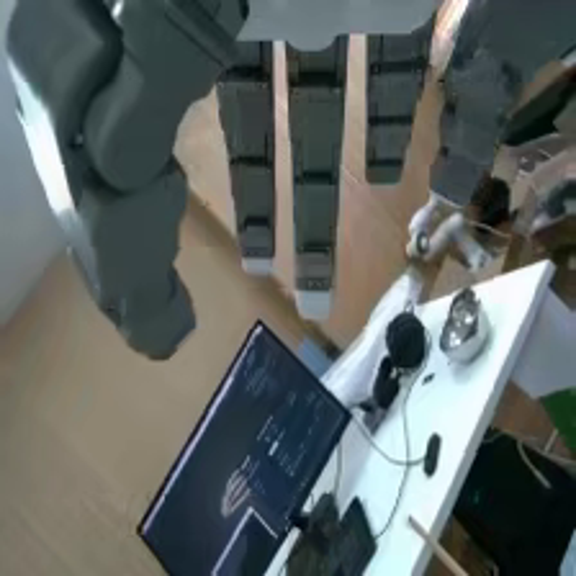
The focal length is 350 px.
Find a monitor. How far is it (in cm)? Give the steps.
Pixel: (253, 451)
Edge pixels: (190, 434), (304, 499)
Apparent span = √((304 − 190)² + (499 − 434)²) = 131 px
True span ≈ 33.1 cm
Depth = focal length × true span / apparent span = 350 × 33.1 / 131 = 88.4 cm
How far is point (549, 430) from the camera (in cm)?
138.2
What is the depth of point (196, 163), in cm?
257.2
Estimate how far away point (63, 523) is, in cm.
235.3
